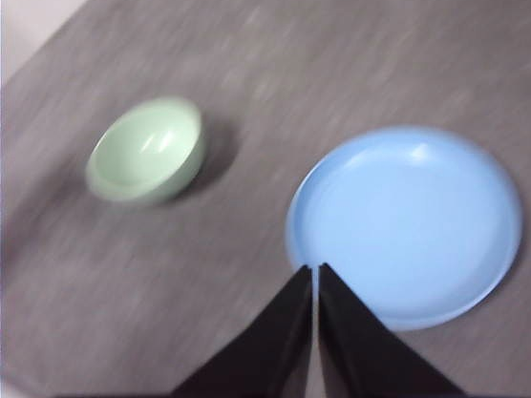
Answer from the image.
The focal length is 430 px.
The axial distance from the jaws to the blue plate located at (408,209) is 27cm.
Lining my fingers up with the blue plate takes a sideways move of 9cm to the right.
